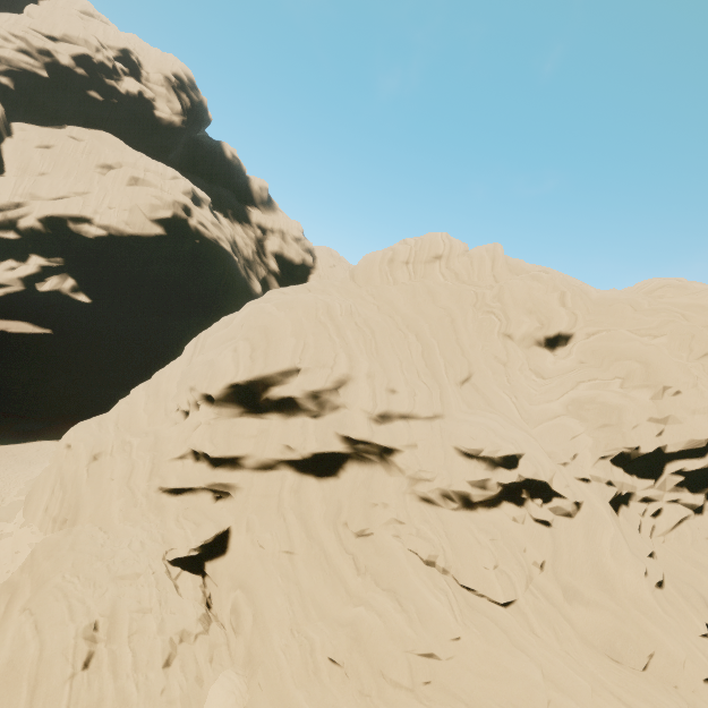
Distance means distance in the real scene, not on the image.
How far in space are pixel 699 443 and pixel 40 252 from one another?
221ft

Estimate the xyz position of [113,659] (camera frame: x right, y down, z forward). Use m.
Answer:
(-9.55, 12.17, 14.42)

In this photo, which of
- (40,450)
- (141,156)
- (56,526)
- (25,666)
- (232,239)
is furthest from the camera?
(232,239)

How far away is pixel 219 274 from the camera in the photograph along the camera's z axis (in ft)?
210

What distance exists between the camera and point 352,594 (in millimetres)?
18669

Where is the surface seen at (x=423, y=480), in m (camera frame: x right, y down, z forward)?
(4.06, 7.46, 21.30)

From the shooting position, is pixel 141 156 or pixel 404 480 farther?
pixel 141 156

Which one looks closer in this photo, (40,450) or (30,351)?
(40,450)

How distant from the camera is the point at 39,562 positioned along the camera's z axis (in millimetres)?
18541

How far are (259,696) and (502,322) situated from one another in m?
25.9

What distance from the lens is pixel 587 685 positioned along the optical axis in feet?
48.7

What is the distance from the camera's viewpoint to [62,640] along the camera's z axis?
45.5 feet

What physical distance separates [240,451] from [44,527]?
50.9 ft

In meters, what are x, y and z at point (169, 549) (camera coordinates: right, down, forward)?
(-10.57, 11.22, 20.75)

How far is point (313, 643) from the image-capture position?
16.2m

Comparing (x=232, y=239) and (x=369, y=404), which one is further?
(x=232, y=239)

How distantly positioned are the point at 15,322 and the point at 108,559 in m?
42.4

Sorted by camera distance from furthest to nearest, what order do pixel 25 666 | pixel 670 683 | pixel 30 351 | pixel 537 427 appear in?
pixel 30 351 → pixel 537 427 → pixel 670 683 → pixel 25 666

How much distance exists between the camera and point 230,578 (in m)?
19.9

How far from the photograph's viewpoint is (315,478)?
74.8ft

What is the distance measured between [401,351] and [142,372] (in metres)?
47.6

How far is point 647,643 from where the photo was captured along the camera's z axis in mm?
15821

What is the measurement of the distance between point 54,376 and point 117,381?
7221 millimetres
